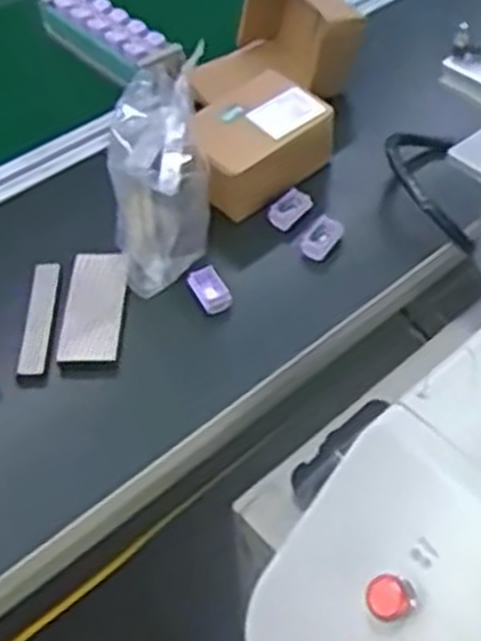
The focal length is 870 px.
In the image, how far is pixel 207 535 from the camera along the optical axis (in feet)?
3.794

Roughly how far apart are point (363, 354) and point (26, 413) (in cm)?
29.5

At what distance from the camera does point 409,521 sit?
1.741ft

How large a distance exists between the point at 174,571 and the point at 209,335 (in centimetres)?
57.6

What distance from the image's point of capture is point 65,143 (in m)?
0.792

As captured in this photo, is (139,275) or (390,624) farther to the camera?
(139,275)

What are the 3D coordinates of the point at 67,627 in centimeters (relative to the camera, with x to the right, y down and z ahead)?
(-21.4, 37.6, 114.8)

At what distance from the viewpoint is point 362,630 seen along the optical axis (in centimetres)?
53.0

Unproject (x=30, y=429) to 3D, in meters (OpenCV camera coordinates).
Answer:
(-0.146, 0.073, 0.623)

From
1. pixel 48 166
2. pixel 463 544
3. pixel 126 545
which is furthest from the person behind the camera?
pixel 48 166

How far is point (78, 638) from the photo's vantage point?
1154 mm

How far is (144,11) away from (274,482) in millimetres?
642

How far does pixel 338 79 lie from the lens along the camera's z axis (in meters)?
0.840

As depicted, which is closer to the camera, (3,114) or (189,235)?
(189,235)

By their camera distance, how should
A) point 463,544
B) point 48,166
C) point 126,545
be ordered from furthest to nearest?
point 48,166 → point 126,545 → point 463,544

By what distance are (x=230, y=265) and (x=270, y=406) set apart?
11.5 cm

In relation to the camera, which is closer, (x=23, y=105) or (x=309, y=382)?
(x=309, y=382)

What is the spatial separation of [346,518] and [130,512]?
0.154 metres

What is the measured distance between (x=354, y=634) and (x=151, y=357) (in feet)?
0.783

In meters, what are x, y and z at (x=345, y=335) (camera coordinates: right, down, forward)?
(0.081, 0.010, 0.683)

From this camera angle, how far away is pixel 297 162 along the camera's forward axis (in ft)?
2.422

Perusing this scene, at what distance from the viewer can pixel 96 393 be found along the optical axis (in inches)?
25.11

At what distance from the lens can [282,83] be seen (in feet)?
2.509
